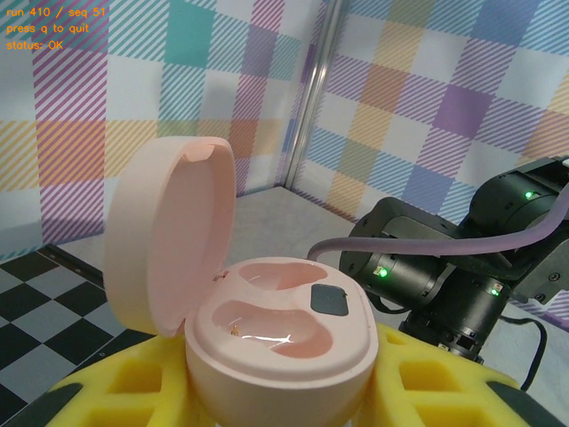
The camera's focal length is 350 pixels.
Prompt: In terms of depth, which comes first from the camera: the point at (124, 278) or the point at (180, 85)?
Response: point at (124, 278)

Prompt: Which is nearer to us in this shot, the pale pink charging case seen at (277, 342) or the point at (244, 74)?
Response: pale pink charging case seen at (277, 342)

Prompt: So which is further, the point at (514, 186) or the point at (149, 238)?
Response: point at (514, 186)

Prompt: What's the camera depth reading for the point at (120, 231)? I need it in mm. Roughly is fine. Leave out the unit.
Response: 64

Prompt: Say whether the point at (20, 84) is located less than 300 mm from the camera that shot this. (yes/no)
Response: no

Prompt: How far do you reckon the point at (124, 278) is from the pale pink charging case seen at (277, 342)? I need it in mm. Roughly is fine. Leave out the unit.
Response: 34

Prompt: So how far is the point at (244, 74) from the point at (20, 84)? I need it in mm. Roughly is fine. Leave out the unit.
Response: 381

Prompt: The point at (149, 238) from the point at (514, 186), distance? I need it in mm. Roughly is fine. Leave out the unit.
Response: 267

